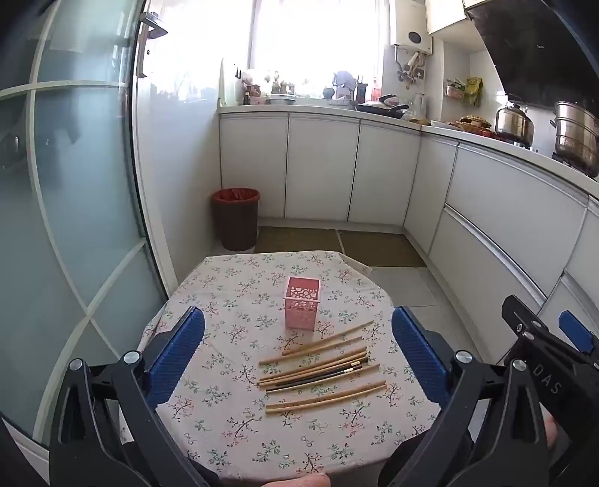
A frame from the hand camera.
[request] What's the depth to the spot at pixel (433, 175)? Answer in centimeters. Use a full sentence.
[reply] The camera is separated from the spot at pixel (433, 175) by 106.1 centimeters.
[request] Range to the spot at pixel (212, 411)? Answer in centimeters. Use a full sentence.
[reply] The range from the camera to the spot at pixel (212, 411) is 31.3 centimeters.
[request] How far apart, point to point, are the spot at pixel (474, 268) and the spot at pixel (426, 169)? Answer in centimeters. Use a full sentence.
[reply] Measured in 3D, the distance from the spot at pixel (474, 268) to the spot at pixel (426, 169) is 66.6 centimeters.
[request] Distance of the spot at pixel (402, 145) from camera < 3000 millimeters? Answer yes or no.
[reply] Yes
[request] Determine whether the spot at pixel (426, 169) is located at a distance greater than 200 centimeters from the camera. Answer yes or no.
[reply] No
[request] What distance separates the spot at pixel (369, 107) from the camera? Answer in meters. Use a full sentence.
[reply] The camera is separated from the spot at pixel (369, 107) by 1.229 meters.
